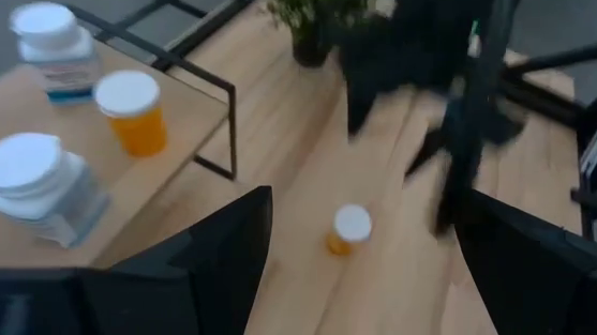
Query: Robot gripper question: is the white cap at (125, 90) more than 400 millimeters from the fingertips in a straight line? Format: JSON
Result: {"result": false}
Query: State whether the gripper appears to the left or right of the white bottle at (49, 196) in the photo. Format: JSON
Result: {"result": "right"}
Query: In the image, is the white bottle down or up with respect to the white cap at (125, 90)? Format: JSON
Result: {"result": "down"}
